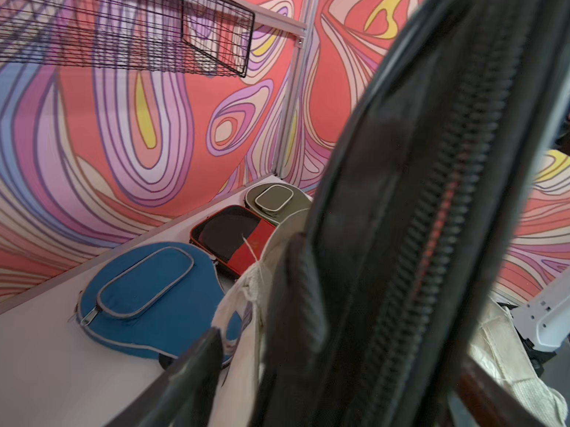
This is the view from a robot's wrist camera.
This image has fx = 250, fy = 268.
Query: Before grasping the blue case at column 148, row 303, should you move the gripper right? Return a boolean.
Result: False
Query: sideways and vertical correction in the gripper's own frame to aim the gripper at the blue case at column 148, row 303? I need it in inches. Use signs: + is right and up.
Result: (-11.2, -9.3)
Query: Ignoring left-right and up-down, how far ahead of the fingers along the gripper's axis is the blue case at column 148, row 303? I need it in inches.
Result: 9.1
